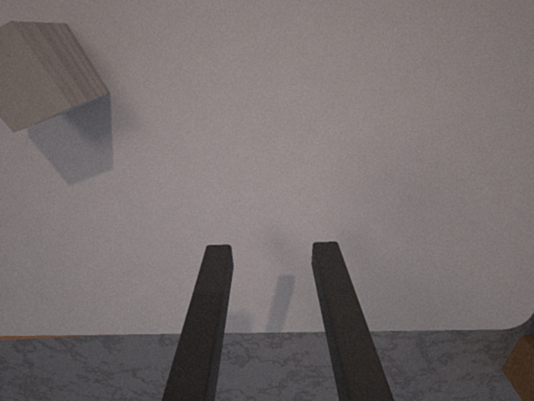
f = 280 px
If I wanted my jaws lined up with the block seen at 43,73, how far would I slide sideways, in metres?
I'd say 0.071 metres to the left.
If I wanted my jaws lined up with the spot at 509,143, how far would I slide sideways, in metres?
I'd say 0.104 metres to the right.
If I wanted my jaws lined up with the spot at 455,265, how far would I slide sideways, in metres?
I'd say 0.105 metres to the right.
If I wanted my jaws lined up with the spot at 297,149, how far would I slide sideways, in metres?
I'd say 0.012 metres to the right.
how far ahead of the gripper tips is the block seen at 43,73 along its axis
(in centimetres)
Approx. 1.7 centimetres.
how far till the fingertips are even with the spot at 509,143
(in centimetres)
Approx. 3.9 centimetres.
